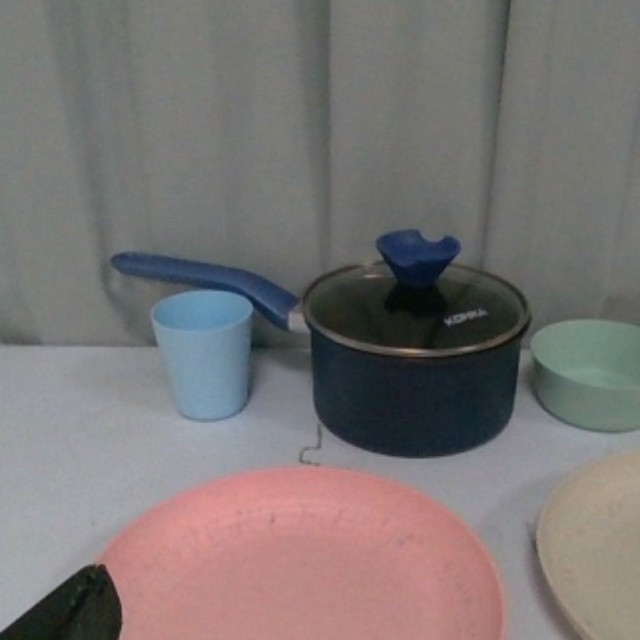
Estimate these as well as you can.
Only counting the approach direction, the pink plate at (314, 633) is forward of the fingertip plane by 23.5 centimeters.
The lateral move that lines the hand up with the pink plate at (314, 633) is 2.8 centimeters left.
